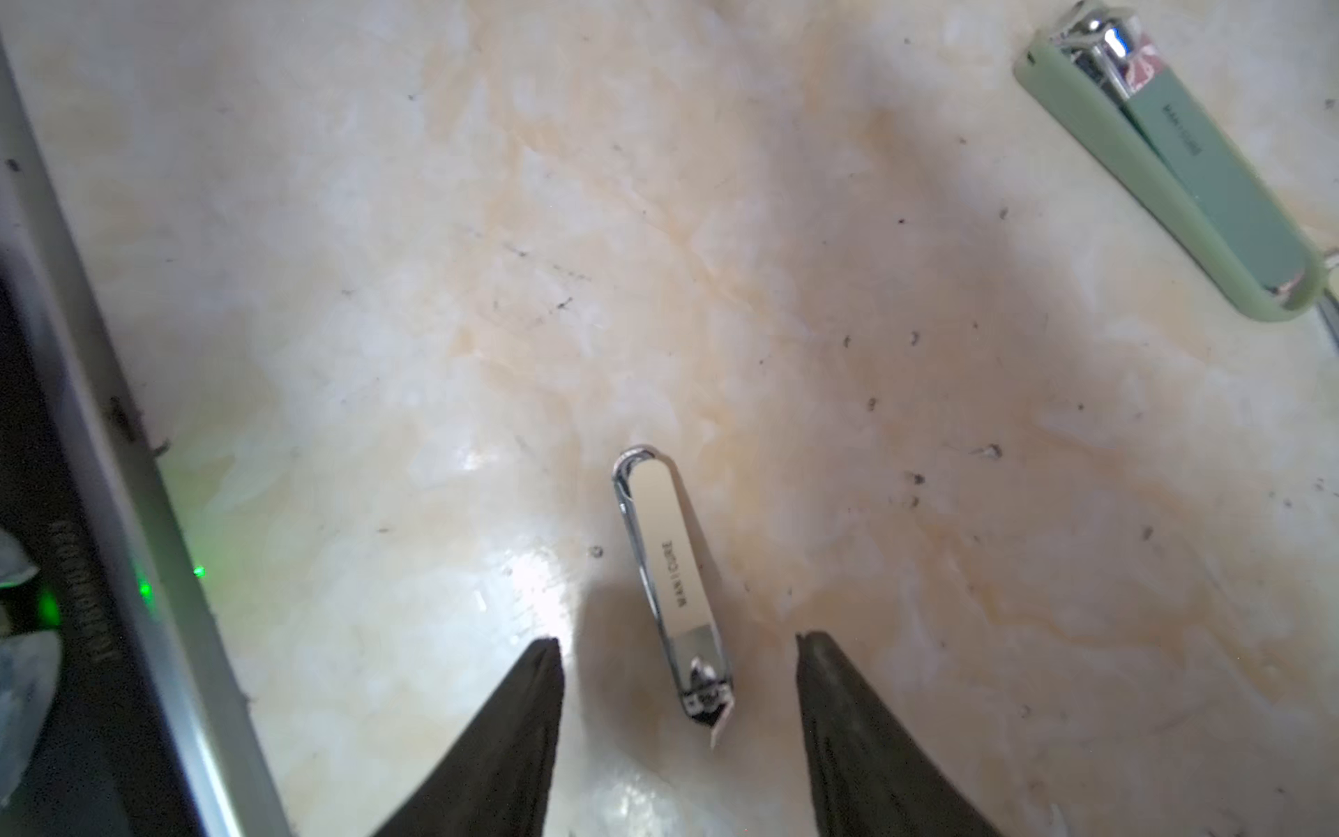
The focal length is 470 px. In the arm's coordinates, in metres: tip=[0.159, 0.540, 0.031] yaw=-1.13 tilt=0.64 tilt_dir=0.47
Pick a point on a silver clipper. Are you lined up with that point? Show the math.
Silver clipper: pixel (671, 579)
Going straight down, the gripper lands at: (673, 658)
Gap right in the picture: about -0.001 m
Gap up in the picture: about 0.016 m
Picture right, in the arm's axes = (cos(yaw), sin(yaw)) = (cos(-1.13), sin(-1.13)) = (0.427, -0.904)
Picture up, in the arm's axes = (-sin(yaw), cos(yaw)) = (0.904, 0.427)
Move = gap right * picture right + gap up * picture up = -0.001 * (0.427, -0.904) + 0.016 * (0.904, 0.427) = (0.014, 0.008) m
New position = tip + move = (0.159, 0.540) + (0.014, 0.008) = (0.173, 0.548) m
Distance to move = sqrt(0.014^2 + 0.008^2) = 0.016 m
Lined up (within 0.02 m)? 0.016 < 0.02, so yes
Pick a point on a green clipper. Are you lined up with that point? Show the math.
Green clipper: pixel (1172, 180)
Going straight down, the gripper lands at: (673, 658)
Gap right in the picture: about 0.120 m
Gap up in the picture: about 0.106 m
Picture right, in the arm's axes = (cos(yaw), sin(yaw)) = (cos(-1.13), sin(-1.13)) = (0.427, -0.904)
Picture up, in the arm's axes = (-sin(yaw), cos(yaw)) = (0.904, 0.427)
Move = gap right * picture right + gap up * picture up = 0.120 * (0.427, -0.904) + 0.106 * (0.904, 0.427) = (0.147, -0.063) m
New position = tip + move = (0.159, 0.540) + (0.147, -0.063) = (0.306, 0.477) m
Distance to move = sqrt(0.147^2 + (-0.063)^2) = 0.160 m
Lined up (within 0.02 m)? 0.160 >= 0.02, so no
